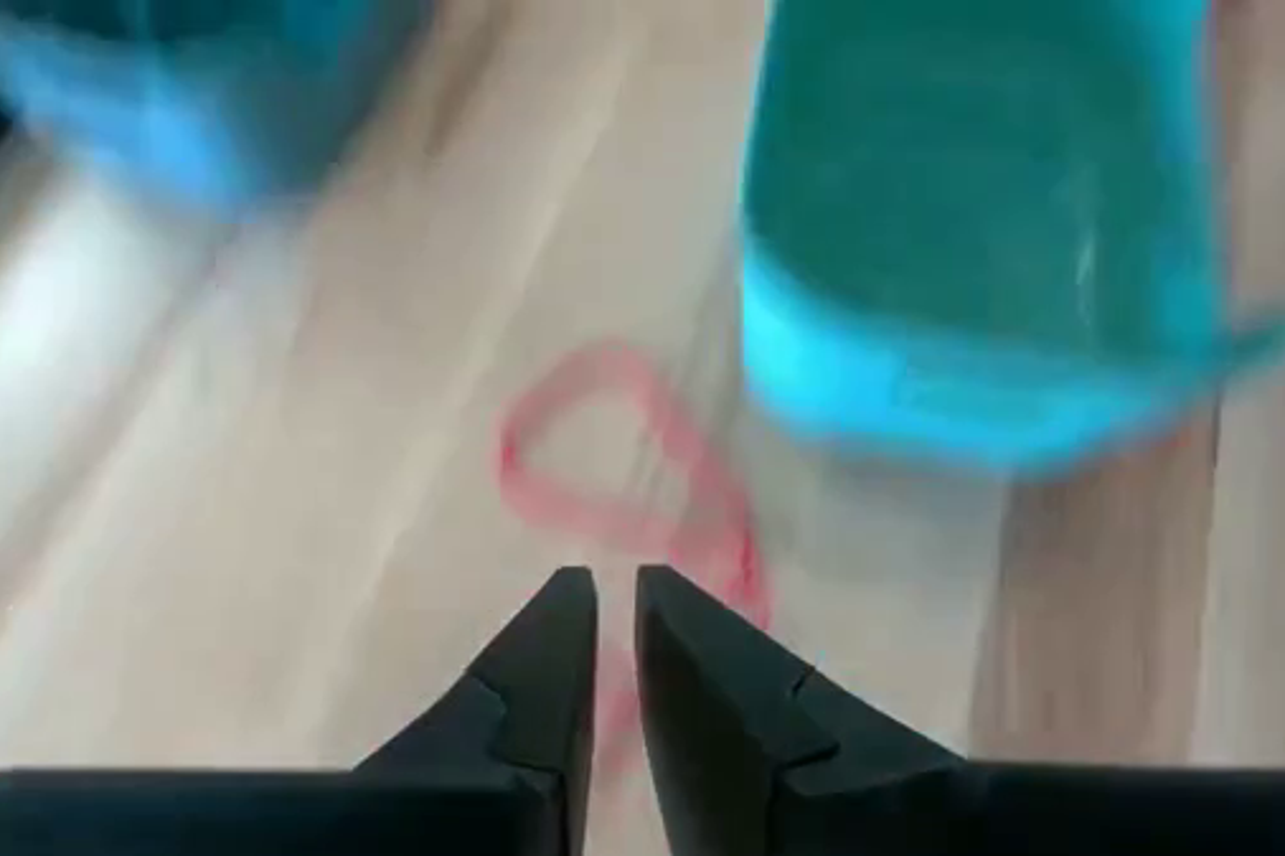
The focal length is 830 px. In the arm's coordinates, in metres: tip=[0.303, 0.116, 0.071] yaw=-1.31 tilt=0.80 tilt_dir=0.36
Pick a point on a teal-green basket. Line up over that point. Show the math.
Teal-green basket: pixel (973, 232)
Spot straight below the gripper: (633, 707)
Offset right in the picture ≈ 0.098 m
Offset up in the picture ≈ 0.123 m
Picture right, in the arm's axes = (cos(yaw), sin(yaw)) = (cos(-1.31), sin(-1.31)) = (0.258, -0.966)
Picture up, in the arm's axes = (-sin(yaw), cos(yaw)) = (0.966, 0.258)
Move = offset right · picture right + offset up · picture up = 0.098 · (0.258, -0.966) + 0.123 · (0.966, 0.258) = (0.144, -0.063) m
Target = tip + move = (0.303, 0.116) + (0.144, -0.063) = (0.447, 0.053) m
Length of the move = √(0.144² + (-0.063)²) = 0.157 m
Already lined up (within 0.02 m)? 0.157 ≥ 0.02, so no
